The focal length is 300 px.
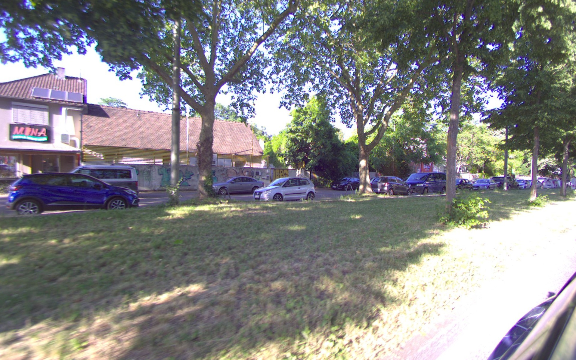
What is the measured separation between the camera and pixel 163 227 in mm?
6611

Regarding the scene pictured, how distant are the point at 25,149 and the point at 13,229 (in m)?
17.0

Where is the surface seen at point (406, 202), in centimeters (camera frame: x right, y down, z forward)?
(540, 97, 1373)

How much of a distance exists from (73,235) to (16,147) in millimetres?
21250

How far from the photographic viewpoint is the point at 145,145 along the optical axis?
973 inches

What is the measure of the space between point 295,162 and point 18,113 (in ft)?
76.8

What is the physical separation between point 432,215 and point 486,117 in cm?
1091

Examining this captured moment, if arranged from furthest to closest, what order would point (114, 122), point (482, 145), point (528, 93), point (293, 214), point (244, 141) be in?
point (482, 145) > point (244, 141) > point (114, 122) > point (528, 93) > point (293, 214)

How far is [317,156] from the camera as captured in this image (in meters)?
30.8

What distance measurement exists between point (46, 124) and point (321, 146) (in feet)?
82.3

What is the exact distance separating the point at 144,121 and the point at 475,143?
2164 inches

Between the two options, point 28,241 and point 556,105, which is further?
point 556,105

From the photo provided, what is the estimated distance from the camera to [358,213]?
9668 millimetres

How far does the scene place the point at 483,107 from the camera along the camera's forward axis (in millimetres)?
19440

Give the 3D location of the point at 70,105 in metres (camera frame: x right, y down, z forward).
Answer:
(-17.46, -5.72, 23.71)

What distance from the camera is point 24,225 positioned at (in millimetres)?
6303

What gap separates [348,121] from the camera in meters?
25.6

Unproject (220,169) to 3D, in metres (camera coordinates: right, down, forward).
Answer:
(-6.06, -0.90, 26.58)

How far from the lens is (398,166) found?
4028 cm

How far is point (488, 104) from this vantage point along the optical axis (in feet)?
62.9

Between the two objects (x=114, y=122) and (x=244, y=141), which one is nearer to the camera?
(x=114, y=122)

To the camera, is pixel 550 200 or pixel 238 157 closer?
pixel 550 200

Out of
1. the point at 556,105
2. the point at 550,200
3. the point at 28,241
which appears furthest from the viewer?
the point at 550,200
